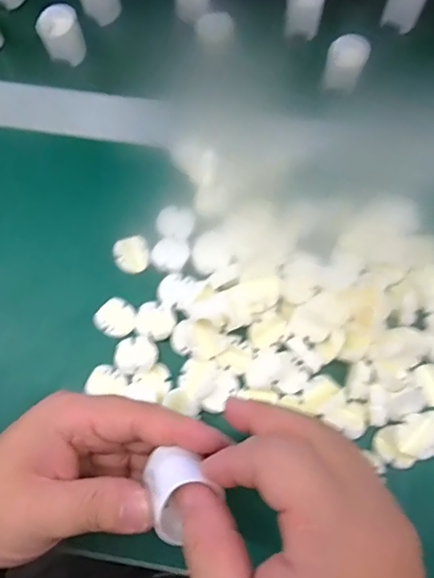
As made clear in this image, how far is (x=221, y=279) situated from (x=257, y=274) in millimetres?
25

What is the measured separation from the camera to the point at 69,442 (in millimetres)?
226

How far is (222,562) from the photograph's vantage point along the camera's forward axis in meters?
0.180

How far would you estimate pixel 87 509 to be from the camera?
21.2 centimetres

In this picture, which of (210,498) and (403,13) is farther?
(403,13)

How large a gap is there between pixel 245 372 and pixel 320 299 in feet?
0.233

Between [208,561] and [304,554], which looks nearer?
[304,554]

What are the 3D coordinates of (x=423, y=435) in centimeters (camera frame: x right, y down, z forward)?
(13.1, 9.3, 30.4)

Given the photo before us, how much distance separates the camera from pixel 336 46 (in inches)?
15.01

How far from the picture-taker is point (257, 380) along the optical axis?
32.3cm

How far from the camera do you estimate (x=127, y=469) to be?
249mm

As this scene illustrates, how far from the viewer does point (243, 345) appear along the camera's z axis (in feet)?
1.087

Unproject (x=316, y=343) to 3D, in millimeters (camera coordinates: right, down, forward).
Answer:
(69, 37, 331)

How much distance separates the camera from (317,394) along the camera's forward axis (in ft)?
1.047

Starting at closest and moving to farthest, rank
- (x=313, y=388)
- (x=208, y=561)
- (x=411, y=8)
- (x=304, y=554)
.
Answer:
(x=304, y=554) → (x=208, y=561) → (x=313, y=388) → (x=411, y=8)

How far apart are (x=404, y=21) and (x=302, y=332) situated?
0.293m

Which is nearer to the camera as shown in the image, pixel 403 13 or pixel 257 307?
pixel 257 307

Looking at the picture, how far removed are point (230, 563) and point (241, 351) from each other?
0.532 ft

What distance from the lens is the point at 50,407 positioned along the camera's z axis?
0.756 feet

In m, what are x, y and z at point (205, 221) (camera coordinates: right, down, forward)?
(-0.008, -0.050, 0.356)

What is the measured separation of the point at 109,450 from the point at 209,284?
13.7cm

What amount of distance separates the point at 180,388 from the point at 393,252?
177 mm

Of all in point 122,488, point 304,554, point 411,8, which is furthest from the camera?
point 411,8
